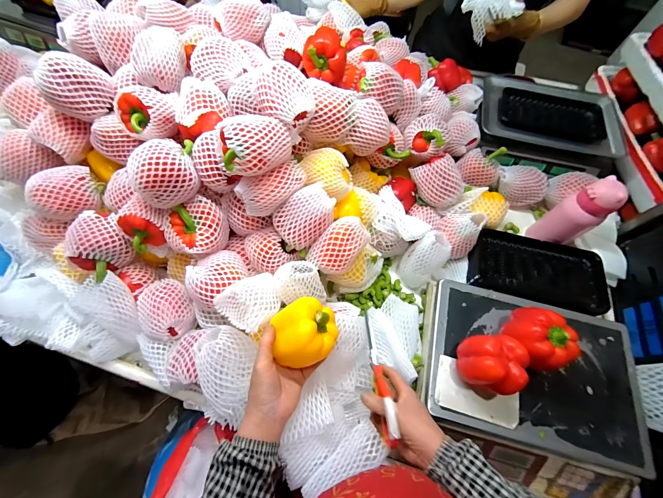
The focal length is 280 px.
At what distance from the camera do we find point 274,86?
43.7 centimetres

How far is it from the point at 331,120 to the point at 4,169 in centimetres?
64.9

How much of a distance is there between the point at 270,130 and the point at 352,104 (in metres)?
0.174

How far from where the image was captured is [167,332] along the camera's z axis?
0.488 m

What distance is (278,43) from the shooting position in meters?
0.577

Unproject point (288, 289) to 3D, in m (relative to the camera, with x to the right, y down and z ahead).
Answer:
(-0.071, 0.067, 0.465)

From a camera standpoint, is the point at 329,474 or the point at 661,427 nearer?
the point at 329,474

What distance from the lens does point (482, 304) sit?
50.5cm

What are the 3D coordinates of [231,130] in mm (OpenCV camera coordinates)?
(-141, -167, 398)

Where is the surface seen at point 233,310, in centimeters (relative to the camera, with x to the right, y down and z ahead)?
(-15.1, 9.5, 43.6)

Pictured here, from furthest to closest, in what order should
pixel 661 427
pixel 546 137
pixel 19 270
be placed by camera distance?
pixel 546 137, pixel 19 270, pixel 661 427

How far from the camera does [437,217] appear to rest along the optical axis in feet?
2.067

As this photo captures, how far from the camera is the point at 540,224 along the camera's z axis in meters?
0.658

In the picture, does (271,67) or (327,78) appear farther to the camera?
(327,78)

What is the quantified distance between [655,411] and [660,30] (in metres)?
0.914

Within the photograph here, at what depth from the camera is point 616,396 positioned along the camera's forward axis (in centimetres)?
44.5

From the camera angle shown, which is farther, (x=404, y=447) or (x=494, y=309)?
(x=494, y=309)

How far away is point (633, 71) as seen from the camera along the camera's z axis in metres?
0.761

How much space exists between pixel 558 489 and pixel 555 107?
2.729ft

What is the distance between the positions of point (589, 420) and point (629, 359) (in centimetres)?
13.8

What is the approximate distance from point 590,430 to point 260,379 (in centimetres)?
50.0

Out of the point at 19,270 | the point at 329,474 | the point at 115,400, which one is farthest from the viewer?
the point at 115,400

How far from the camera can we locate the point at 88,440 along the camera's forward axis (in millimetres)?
1096
